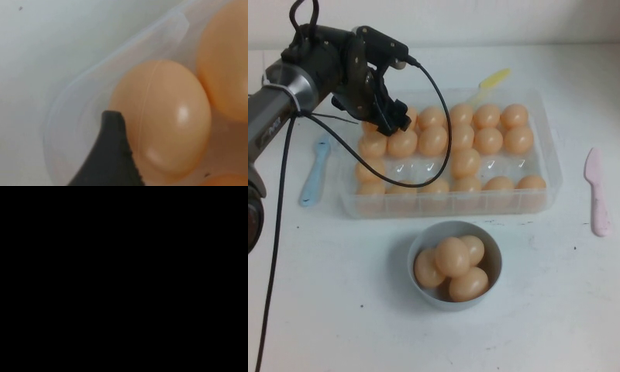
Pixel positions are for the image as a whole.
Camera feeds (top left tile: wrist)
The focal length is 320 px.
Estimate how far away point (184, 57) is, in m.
0.179
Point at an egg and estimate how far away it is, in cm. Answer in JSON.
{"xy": [162, 120], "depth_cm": 12.8}
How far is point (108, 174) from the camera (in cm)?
7.1
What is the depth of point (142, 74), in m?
0.139
